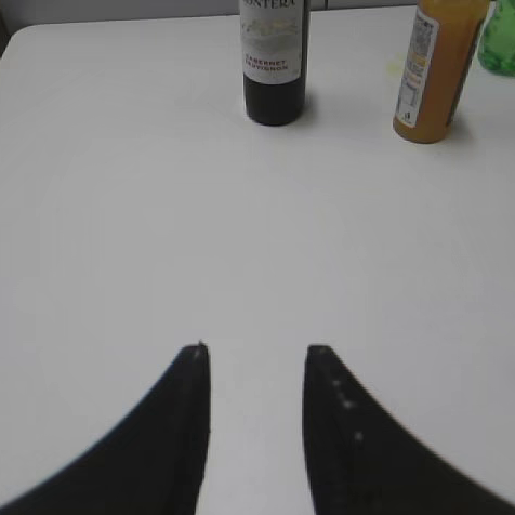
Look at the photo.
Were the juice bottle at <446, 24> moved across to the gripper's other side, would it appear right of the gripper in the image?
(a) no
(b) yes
(a) no
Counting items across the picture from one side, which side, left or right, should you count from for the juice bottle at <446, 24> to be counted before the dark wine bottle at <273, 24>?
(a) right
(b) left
(a) right
